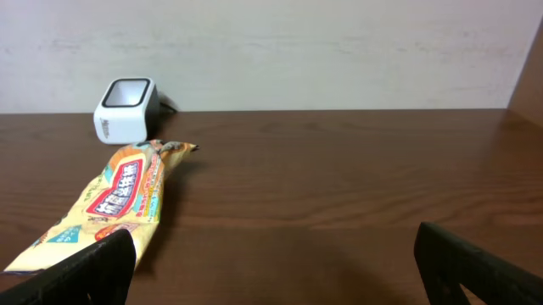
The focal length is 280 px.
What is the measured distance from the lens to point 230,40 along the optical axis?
53.4cm

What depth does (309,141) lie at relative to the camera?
0.49 m

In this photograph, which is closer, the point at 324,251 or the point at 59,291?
the point at 59,291

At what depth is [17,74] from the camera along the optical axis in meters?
0.56

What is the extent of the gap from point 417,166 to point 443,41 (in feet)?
0.95

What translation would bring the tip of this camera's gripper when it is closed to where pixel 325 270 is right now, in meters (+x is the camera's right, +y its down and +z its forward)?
(0.056, 0.083, 0.176)

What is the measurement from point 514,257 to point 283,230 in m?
0.24

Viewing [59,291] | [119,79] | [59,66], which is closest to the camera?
[59,291]

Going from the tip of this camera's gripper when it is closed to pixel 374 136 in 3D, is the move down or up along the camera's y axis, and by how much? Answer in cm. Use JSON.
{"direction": "up", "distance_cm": 6.2}

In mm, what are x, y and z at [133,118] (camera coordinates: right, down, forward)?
(-227, -56, 459)

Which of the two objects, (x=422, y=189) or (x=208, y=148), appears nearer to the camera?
(x=422, y=189)

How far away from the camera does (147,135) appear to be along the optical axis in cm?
48.0

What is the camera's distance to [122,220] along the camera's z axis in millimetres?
283

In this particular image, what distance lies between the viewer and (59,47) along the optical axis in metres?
0.54

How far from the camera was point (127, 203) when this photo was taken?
1.004 ft

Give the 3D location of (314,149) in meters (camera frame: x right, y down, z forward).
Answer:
(0.077, -0.003, 0.467)

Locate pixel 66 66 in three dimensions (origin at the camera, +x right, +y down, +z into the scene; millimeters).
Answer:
(-414, -174, 557)

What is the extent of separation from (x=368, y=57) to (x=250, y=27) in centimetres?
24.2

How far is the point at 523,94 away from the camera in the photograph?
0.57 m

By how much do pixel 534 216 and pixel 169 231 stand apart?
1.440ft

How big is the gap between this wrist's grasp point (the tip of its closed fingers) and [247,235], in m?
0.22

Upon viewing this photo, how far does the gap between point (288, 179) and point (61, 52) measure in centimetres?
52.1

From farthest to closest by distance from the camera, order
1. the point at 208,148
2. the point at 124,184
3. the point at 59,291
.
the point at 208,148 → the point at 124,184 → the point at 59,291

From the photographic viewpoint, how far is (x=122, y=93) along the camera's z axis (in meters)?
0.50

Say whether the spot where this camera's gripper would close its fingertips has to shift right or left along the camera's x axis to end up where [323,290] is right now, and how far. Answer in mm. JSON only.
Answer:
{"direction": "right", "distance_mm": 51}

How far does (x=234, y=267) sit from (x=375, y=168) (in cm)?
26.1

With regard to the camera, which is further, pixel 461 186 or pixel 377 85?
pixel 377 85
